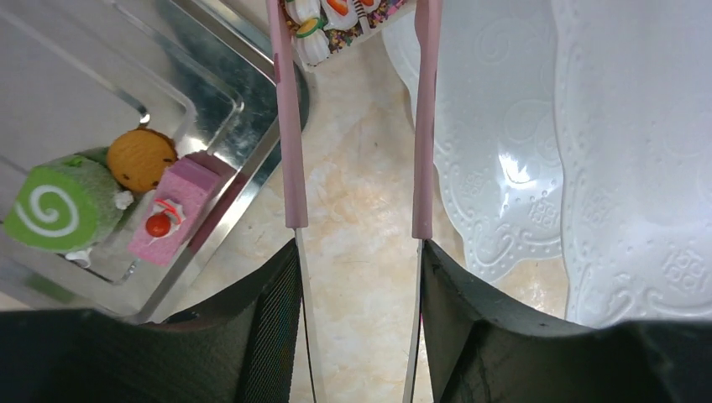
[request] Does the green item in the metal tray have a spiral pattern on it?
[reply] Yes, there is a spiral on the end of the green item.
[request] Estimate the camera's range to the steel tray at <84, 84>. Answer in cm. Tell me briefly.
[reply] It's 23.0 centimeters away.
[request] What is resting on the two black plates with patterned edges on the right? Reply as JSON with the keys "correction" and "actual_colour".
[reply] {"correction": "The plates on the right are not black, and nothing is seen resting on them.", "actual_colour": "white"}
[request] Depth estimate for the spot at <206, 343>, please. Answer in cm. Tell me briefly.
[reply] Its depth is about 5.1 centimeters.
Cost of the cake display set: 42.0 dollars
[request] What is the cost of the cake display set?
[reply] 42.0 dollars
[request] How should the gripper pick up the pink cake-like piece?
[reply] Close the jaws gently on its sides, keeping clear of the decoration, so it isn't squashed.
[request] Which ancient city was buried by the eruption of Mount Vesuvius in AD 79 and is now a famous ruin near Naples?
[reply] Pompeii
